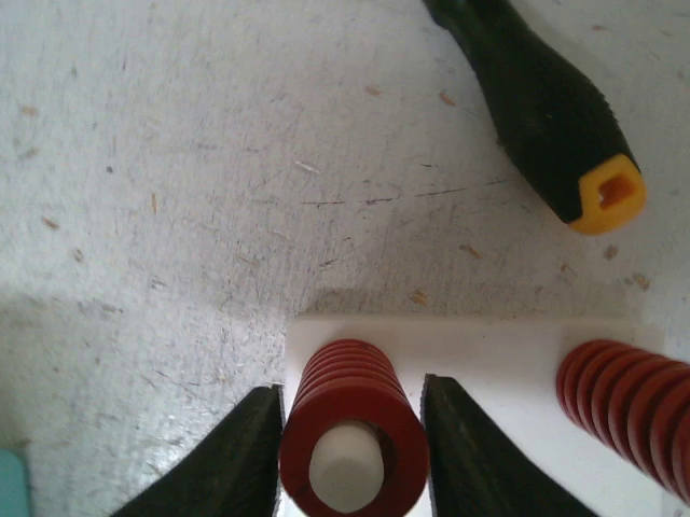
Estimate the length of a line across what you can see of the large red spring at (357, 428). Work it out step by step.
Actual span ≈ 2.7 cm
Edges: (285, 428), (423, 428)
Apparent span = 423 - 285 = 138 px
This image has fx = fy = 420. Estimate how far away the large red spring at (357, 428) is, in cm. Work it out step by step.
Depth = focal length · actual span / apparent span = 420 · 2.7 / 138 = 8.2 cm
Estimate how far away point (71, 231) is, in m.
0.145
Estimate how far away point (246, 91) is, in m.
0.145
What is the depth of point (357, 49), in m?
0.145
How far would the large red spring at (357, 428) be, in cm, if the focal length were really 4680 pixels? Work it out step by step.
Depth = focal length · actual span / apparent span = 4680 · 2.7 / 138 = 91.6 cm
